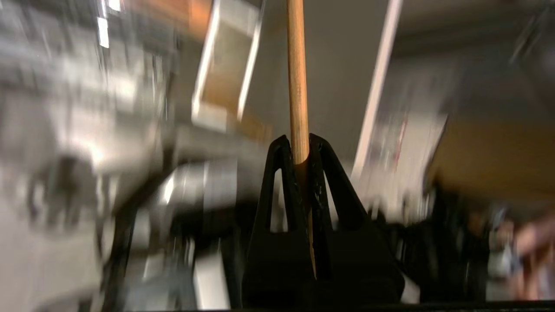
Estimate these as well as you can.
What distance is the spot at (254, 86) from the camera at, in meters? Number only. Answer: 0.456
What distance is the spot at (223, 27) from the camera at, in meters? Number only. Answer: 0.402
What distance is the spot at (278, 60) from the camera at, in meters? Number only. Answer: 0.432
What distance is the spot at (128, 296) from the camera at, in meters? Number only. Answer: 0.422
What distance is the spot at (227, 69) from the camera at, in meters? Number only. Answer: 0.427
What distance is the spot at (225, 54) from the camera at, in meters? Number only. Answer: 0.419
